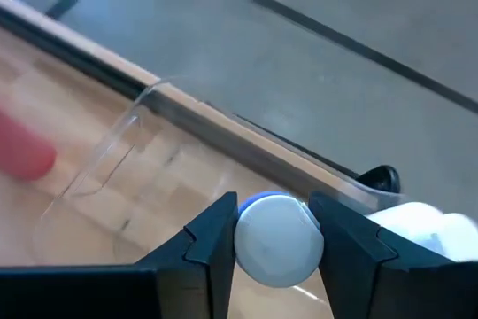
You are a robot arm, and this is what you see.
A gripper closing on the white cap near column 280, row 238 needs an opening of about 1.0 inches.
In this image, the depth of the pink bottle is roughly 9.5 inches.
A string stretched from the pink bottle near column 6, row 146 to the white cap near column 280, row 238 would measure 10.6 inches.
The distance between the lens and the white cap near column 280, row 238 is 3.3 inches.
